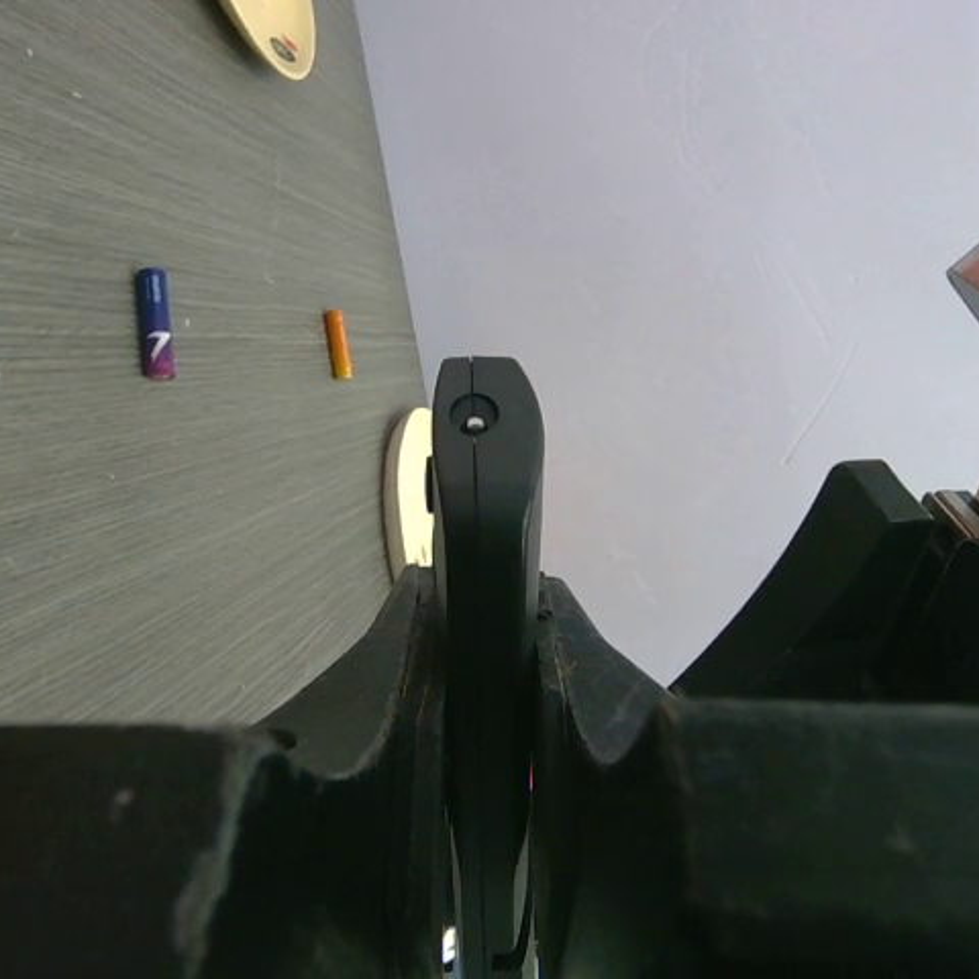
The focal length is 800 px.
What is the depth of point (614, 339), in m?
0.722
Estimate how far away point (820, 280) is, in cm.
69.0
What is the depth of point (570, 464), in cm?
74.5
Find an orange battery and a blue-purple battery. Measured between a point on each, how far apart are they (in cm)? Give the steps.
Orange battery: at (335, 325), depth ≈ 49.7 cm
Blue-purple battery: at (149, 284), depth ≈ 30.5 cm
Gap in the image plane ≈ 3.9 cm
Depth gap = 49.7 − 30.5 = 19.2 cm
Distance = √(gap in the image plane² + depth gap²) = √(3.9² + 19.2²) = 19.6 cm
